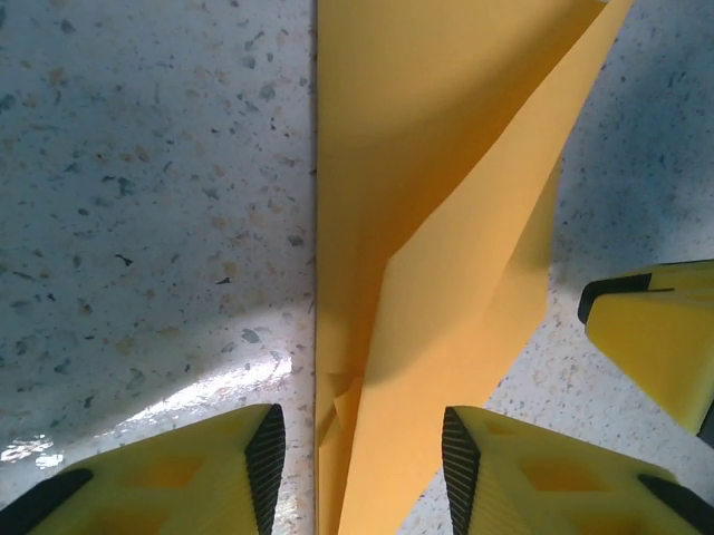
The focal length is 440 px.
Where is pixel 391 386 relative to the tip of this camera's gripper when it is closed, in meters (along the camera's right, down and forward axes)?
(0.009, 0.002, 0.039)

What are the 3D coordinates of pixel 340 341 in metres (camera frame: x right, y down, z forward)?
(-0.005, 0.021, 0.123)

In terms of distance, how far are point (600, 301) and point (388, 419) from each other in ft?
0.254

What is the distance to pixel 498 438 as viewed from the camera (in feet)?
0.238

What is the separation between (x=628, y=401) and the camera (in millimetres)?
228

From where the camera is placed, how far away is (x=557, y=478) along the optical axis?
0.069 metres

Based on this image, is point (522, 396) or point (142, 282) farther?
point (522, 396)

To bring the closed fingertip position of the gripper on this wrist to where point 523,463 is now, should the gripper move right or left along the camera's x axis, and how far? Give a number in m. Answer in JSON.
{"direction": "right", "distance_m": 0.025}

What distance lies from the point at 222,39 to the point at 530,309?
136 mm

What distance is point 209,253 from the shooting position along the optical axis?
0.326 ft

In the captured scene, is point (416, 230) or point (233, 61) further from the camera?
point (416, 230)

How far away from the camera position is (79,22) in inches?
3.06

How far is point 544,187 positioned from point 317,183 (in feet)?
0.289

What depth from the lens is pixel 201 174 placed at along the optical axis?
0.094m

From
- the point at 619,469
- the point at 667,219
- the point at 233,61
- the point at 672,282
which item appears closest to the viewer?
the point at 619,469

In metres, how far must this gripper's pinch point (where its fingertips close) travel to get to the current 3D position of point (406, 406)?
0.049

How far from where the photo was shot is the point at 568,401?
19.7 cm

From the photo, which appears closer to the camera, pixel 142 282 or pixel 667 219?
pixel 142 282

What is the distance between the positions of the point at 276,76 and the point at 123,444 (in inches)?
3.59

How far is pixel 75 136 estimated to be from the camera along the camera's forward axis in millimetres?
81

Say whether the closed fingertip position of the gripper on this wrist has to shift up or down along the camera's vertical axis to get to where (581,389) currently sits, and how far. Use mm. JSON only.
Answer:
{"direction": "down", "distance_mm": 23}

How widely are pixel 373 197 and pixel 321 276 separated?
0.025 metres

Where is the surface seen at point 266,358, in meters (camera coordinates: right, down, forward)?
(-0.024, 0.024, 0.113)

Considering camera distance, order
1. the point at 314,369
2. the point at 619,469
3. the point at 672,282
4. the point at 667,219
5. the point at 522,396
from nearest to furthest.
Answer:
the point at 619,469 → the point at 314,369 → the point at 672,282 → the point at 522,396 → the point at 667,219

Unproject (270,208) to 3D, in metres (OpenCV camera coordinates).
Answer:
(-0.021, -0.014, 0.104)

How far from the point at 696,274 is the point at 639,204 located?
0.054 metres

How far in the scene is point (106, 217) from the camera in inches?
3.43
